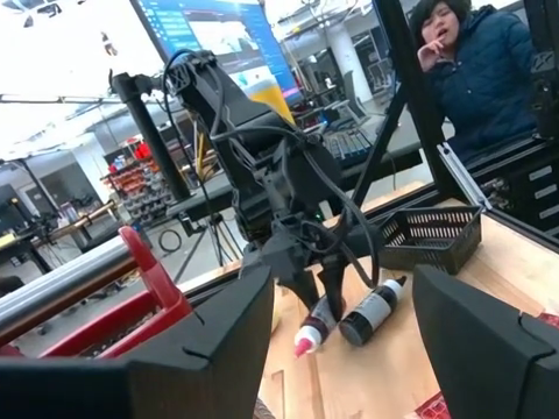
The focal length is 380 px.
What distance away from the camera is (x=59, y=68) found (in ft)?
14.061

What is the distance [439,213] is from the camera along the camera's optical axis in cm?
56.1

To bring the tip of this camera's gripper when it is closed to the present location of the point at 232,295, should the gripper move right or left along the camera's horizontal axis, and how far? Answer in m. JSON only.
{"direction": "left", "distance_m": 0.030}

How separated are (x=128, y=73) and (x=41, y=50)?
156.44 inches

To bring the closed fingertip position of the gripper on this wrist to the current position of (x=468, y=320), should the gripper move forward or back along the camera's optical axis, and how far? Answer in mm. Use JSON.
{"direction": "back", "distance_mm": 35}

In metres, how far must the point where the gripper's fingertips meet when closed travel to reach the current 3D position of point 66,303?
0.207

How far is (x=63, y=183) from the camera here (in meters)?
4.696

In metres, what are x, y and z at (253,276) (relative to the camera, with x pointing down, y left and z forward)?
(0.017, 0.006, 0.097)

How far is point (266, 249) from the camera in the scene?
1.403 ft

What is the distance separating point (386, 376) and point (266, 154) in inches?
10.96

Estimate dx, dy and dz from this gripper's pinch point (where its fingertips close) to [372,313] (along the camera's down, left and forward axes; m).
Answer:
(0.105, -0.091, 0.334)

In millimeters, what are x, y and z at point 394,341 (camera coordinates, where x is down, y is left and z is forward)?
(150, -131, 417)

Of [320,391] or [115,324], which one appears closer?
[115,324]

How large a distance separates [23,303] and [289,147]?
0.263 metres

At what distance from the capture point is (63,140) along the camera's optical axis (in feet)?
15.383

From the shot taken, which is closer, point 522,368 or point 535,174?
point 522,368

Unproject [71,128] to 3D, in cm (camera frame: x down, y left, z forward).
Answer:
(-96.3, 246.2, 469.8)

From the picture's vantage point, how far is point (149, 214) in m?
4.939

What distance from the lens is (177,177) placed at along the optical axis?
1149mm

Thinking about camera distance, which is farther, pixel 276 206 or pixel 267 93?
pixel 267 93

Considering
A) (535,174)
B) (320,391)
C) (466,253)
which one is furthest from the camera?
(535,174)

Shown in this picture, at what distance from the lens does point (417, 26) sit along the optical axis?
1.410m

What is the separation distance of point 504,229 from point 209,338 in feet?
1.861

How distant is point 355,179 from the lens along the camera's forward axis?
96.4cm

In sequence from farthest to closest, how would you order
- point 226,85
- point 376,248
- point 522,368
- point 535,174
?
point 535,174
point 226,85
point 376,248
point 522,368

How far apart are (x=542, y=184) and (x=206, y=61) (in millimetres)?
640

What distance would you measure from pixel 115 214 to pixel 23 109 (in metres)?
1.505
